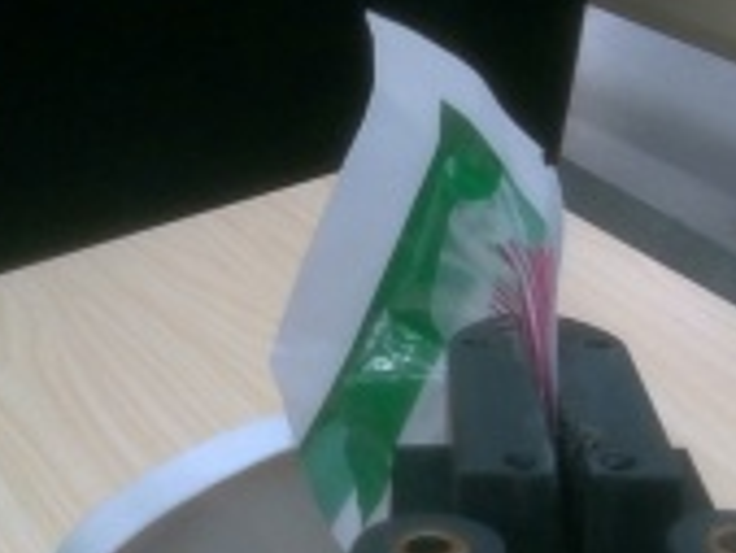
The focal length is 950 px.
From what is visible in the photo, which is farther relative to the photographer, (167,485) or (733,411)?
(733,411)

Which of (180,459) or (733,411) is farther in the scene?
(733,411)

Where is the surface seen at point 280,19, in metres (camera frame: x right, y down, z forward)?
(-0.101, -0.305, 1.156)

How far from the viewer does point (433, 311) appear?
0.129 metres

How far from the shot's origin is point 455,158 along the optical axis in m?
0.128

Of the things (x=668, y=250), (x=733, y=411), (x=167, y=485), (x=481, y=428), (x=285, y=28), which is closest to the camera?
(x=481, y=428)

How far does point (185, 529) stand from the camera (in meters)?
0.176

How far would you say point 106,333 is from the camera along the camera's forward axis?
0.511m

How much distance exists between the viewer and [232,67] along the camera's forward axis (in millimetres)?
1136

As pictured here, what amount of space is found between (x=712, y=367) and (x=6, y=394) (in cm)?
36.3

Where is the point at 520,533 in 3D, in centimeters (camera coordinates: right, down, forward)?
(1.3, 2.1, 7.7)

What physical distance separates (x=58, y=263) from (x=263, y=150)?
2.243 feet

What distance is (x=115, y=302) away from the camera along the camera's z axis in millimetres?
534

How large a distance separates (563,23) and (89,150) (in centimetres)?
80.8

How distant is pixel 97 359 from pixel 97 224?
25.45 inches

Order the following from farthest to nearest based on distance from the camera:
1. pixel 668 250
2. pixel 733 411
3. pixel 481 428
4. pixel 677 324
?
pixel 668 250 → pixel 677 324 → pixel 733 411 → pixel 481 428

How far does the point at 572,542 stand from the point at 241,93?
112.1 centimetres

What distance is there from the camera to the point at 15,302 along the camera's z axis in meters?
0.531

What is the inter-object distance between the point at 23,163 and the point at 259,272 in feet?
1.771

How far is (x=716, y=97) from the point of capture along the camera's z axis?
8.610 feet

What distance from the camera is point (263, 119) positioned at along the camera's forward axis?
1.208 metres

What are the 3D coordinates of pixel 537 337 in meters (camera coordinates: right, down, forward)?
(0.019, 0.007, 0.105)
